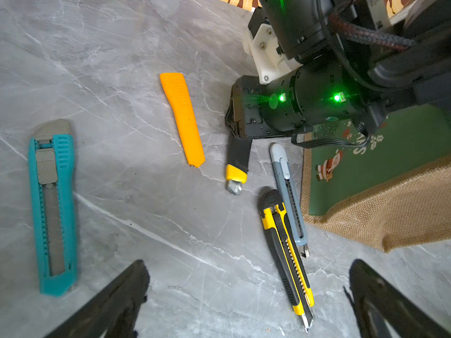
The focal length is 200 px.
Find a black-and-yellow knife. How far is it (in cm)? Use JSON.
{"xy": [272, 207], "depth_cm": 28.2}
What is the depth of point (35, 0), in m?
0.276
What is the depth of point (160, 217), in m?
0.232
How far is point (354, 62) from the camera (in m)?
0.145
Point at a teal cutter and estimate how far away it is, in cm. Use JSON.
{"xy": [51, 156], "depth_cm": 20.1}
